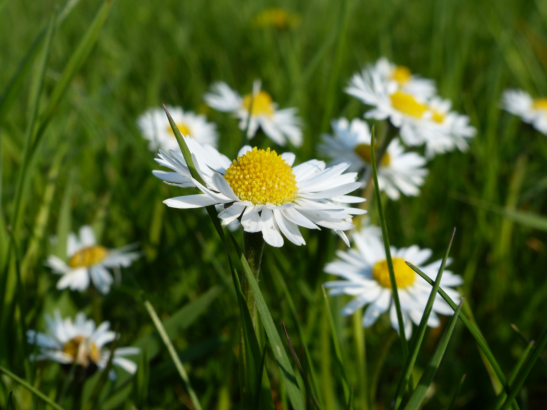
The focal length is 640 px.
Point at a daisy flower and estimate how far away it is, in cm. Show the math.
Position in the image: (265, 191)
Endpoints: (154, 171), (364, 211)
Size in pixels = sqrt((364 - 154)^2 + (211 - 171)^2) = 214 px
Physical size: about 2.3 cm
Depth = focal length * physical size / size in pixels = 640 * 2.3 / 214 = 6.9 cm
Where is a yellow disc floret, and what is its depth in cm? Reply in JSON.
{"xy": [262, 178], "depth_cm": 7.1}
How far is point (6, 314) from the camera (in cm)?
8.5
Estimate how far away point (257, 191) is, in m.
0.071
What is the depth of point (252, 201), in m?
0.071
